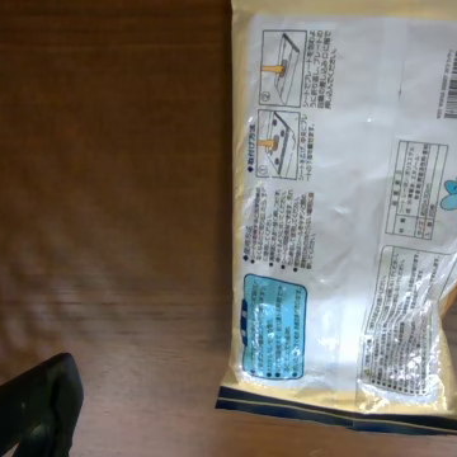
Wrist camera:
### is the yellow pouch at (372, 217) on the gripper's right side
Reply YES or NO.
YES.

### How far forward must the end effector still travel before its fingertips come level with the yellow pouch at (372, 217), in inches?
4

